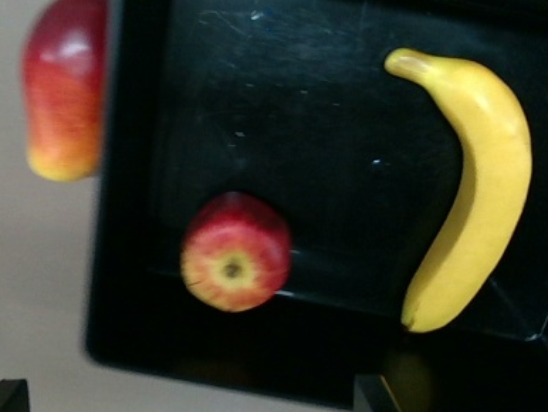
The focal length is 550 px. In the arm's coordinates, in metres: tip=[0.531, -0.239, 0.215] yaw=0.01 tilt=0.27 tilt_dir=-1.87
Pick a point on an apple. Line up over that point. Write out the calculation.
Apple: at (234, 252)
Going straight down, the gripper lands at: (241, 161)
Offset right in the image ≈ 0.000 m
Offset up in the image ≈ -0.037 m
Image right, in the arm's axes = (cos(yaw), sin(yaw)) = (cos(0.01), sin(0.01)) = (1.000, 0.010)
Image up, in the arm's axes = (-sin(yaw), cos(yaw)) = (-0.010, 1.000)
Move = offset right × image right + offset up × image up = 0.000 × (1.000, 0.010) + (-0.037) × (-0.010, 1.000) = (0.000, -0.037) m
Goal = tip + move = (0.531, -0.239) + (0.000, -0.037) = (0.531, -0.276) m
Distance to move = √(0.000² + (-0.037)²) = 0.037 m
Lined up to begin with (within 0.02 m)? 0.037 ≥ 0.02, so no
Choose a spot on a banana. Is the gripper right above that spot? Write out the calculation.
Banana: at (470, 188)
Going straight down, the gripper lands at: (241, 161)
Offset right in the image ≈ 0.145 m
Offset up in the image ≈ -0.008 m
Image right, in the arm's axes = (cos(yaw), sin(yaw)) = (cos(0.01), sin(0.01)) = (1.000, 0.010)
Image up, in the arm's axes = (-sin(yaw), cos(yaw)) = (-0.010, 1.000)
Move = offset right × image right + offset up × image up = 0.145 × (1.000, 0.010) + (-0.008) × (-0.010, 1.000) = (0.145, -0.007) m
Goal = tip + move = (0.531, -0.239) + (0.145, -0.007) = (0.676, -0.246) m
Distance to move = √(0.145² + (-0.007)²) = 0.145 m
Lined up (within 0.02 m)? 0.145 ≥ 0.02, so no
